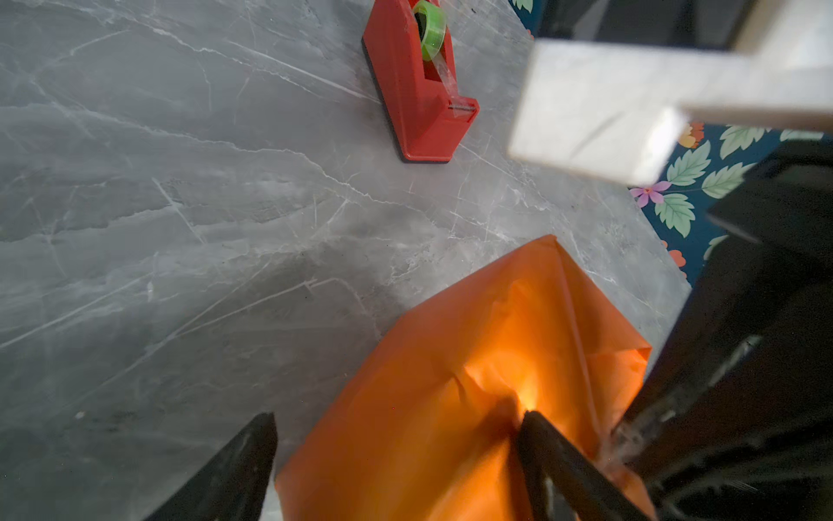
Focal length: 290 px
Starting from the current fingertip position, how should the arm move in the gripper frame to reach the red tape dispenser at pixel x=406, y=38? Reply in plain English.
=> 0.3 cm right, 13.3 cm up and 23.3 cm forward to reach the red tape dispenser.
